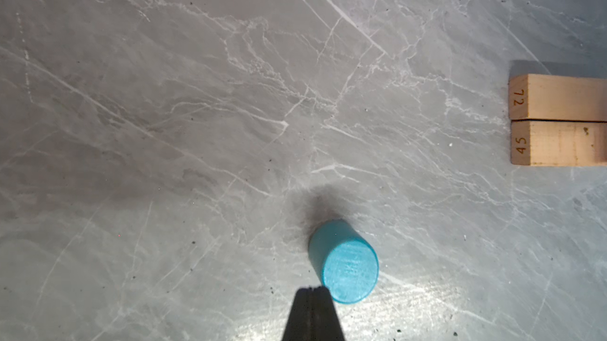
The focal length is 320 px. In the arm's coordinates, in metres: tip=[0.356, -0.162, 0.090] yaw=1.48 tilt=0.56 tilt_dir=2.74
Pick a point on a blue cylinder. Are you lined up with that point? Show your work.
Blue cylinder: at (341, 254)
Where the gripper would land: (282, 236)
Gap right in the image ~ 0.024 m
Gap up in the image ~ -0.002 m
Image right, in the arm's axes = (cos(yaw), sin(yaw)) = (cos(1.48), sin(1.48)) = (0.091, 0.996)
Image up, in the arm's axes = (-sin(yaw), cos(yaw)) = (-0.996, 0.091)
Move = gap right * image right + gap up * image up = 0.024 * (0.091, 0.996) + (-0.002) * (-0.996, 0.091) = (0.004, 0.024) m
Goal = tip + move = (0.356, -0.162) + (0.004, 0.024) = (0.360, -0.138) m
Distance to move = sqrt(0.004**2 + 0.024**2) = 0.024 m
Lined up (within 0.02 m)? 0.024 >= 0.02, so no
